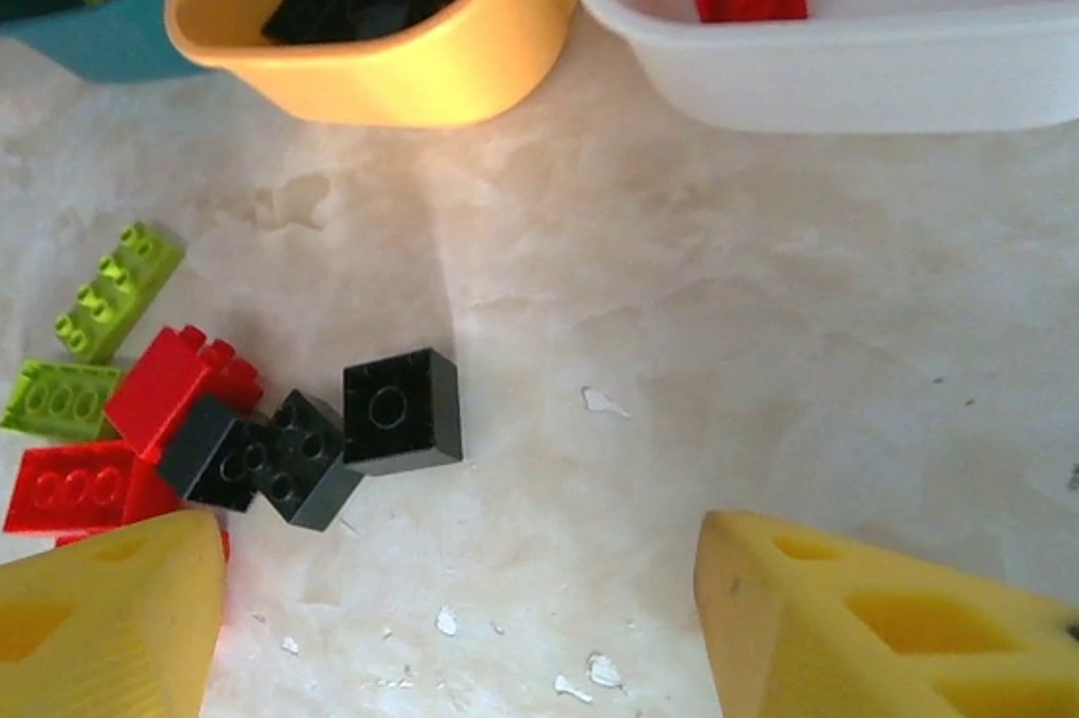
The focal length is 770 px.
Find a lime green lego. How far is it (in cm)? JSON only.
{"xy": [133, 273], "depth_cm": 33.0}
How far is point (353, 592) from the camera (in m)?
0.238
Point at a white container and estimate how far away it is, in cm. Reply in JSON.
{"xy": [920, 39], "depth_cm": 16.6}
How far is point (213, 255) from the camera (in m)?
0.331
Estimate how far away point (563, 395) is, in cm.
23.5
